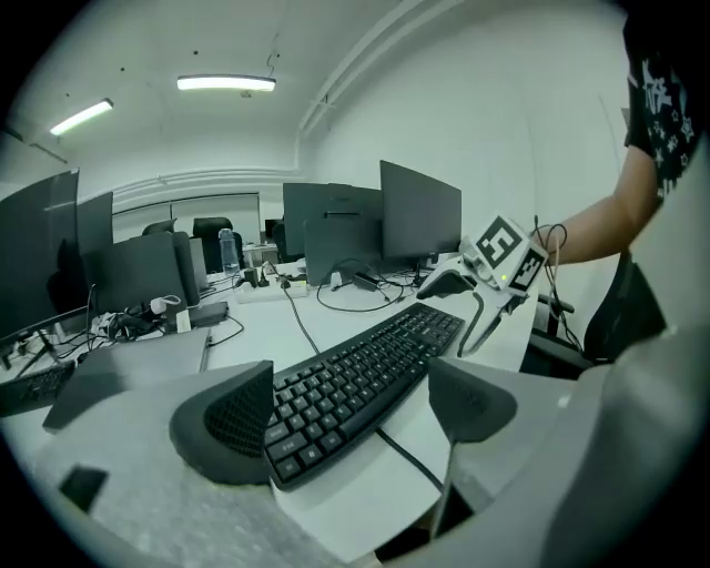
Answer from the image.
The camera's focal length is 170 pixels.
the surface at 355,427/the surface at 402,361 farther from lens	the surface at 402,361
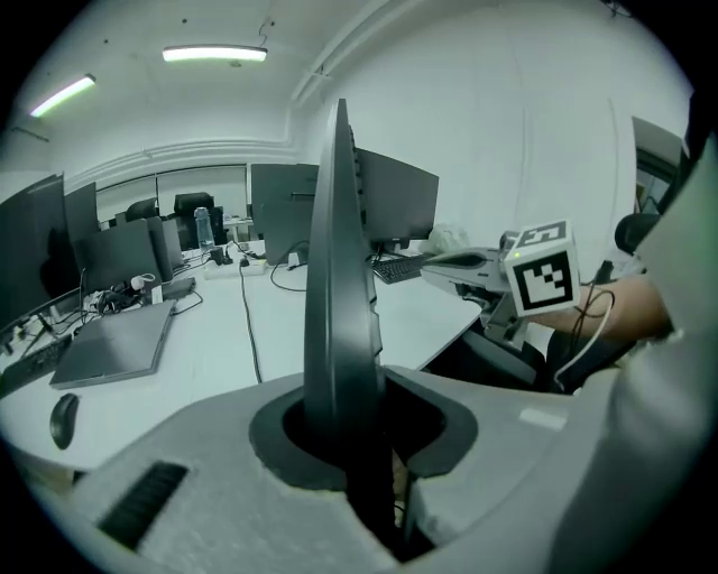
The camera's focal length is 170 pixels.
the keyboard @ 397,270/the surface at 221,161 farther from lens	the surface at 221,161
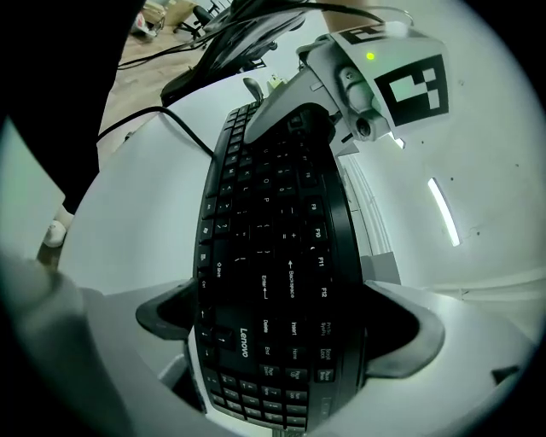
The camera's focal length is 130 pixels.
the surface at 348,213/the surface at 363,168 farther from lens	the surface at 363,168
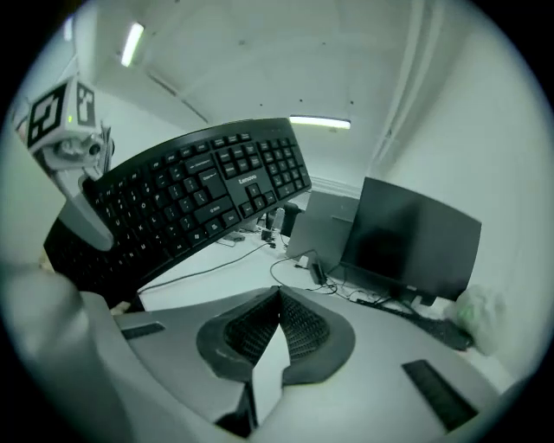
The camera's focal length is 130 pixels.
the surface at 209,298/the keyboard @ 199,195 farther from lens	the surface at 209,298
